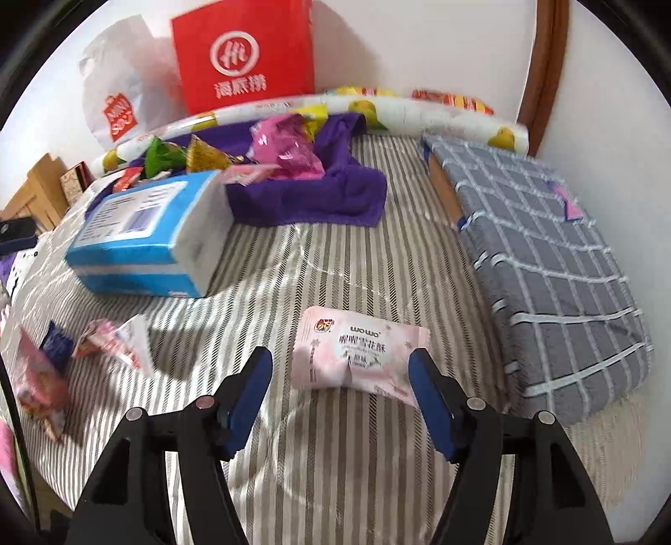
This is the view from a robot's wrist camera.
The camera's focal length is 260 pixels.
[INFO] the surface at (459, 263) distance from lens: 0.191m.
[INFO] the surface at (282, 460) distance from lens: 0.110m.
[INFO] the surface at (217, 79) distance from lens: 0.291m.
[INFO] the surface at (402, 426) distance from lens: 0.121m.
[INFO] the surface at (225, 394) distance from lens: 0.076m.
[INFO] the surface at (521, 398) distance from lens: 0.104m.
